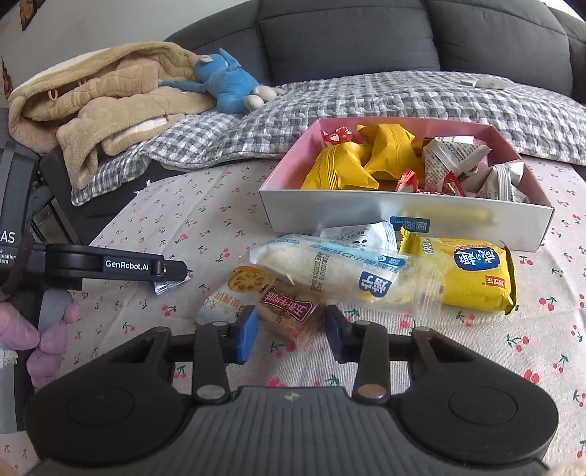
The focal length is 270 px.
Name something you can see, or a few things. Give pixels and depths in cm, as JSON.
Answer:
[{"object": "brown biscuit pack", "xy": [289, 311], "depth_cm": 16.1}]

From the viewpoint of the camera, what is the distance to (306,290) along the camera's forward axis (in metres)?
0.159

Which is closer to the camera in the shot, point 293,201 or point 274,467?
point 274,467

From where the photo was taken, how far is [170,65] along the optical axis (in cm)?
77.4

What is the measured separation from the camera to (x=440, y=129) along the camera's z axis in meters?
0.297

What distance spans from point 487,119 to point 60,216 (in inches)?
62.90

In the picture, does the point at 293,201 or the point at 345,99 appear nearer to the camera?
the point at 293,201

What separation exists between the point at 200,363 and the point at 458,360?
0.252 ft

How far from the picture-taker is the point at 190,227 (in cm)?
32.0

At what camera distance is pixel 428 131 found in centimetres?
30.6

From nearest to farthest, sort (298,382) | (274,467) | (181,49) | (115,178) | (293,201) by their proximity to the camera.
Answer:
(274,467) < (298,382) < (293,201) < (115,178) < (181,49)

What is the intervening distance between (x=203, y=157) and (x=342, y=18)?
67.3 centimetres

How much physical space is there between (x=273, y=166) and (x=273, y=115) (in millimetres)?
117

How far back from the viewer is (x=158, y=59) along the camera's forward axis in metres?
0.745

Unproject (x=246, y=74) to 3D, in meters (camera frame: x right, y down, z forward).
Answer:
(-0.127, -0.504, 0.662)

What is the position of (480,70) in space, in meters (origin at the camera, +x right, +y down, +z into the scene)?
(0.591, -0.556, 0.553)

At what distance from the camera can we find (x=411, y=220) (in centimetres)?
19.5

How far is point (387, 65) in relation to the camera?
2.145 feet
